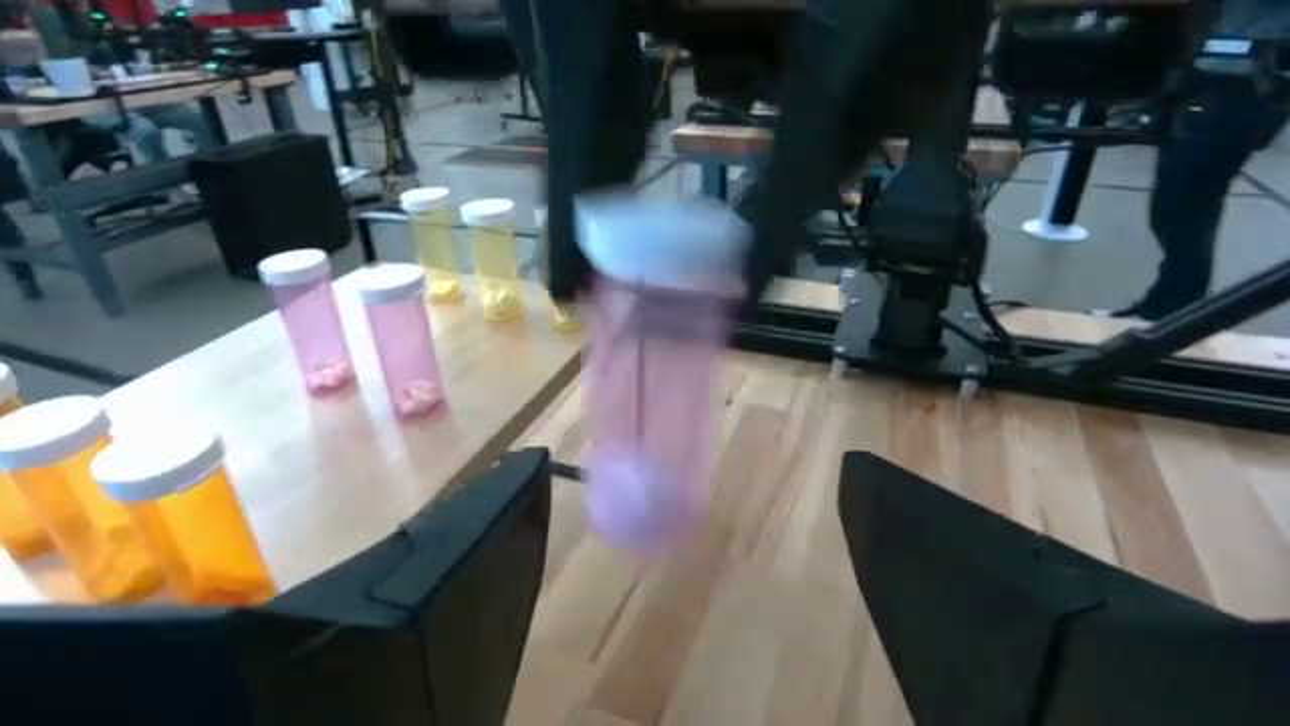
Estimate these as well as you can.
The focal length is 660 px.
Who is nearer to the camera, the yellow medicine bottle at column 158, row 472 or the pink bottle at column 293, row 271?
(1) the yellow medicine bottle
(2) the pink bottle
1

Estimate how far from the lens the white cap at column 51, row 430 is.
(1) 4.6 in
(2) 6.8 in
2

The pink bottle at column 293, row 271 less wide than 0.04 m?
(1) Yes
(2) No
1

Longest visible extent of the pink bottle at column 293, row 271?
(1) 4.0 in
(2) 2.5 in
2

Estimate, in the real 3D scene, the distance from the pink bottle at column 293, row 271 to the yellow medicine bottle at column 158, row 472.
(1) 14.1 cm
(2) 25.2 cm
1

